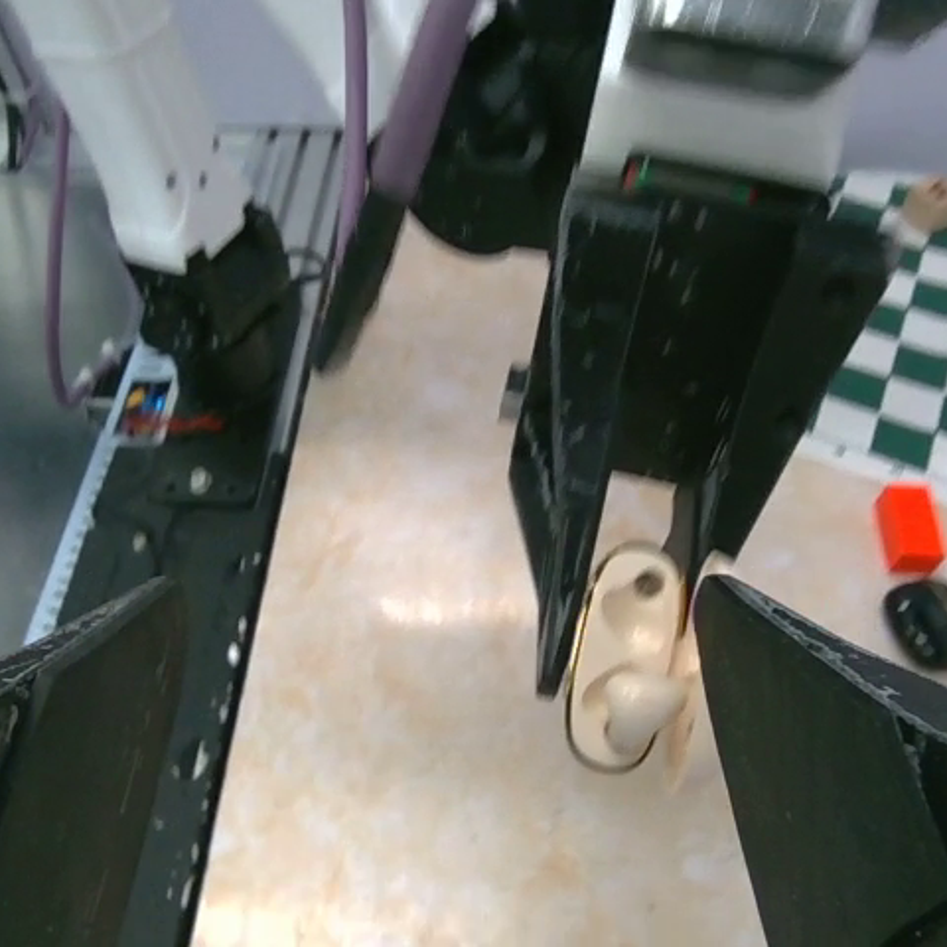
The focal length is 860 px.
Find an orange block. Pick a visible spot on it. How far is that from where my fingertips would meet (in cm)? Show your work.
Where the fingertips would meet: pixel (443, 597), depth ≈ 14.9 cm
Orange block: pixel (910, 527), depth ≈ 49.8 cm
Forward = object depth - fingertip depth = 49.8 - 14.9 = 34.9 cm
Right of the fingertips ≈ 26.5 cm
Down from the fingertips ≈ 0.8 cm
Straight-line distance = sqrt(forward^2 + right^2 + down^2) = sqrt(34.9^2 + 26.5^2 + 0.8^2) = 43.8 cm
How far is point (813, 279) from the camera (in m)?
0.187
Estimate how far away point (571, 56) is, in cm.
26.5
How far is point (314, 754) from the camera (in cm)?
45.8
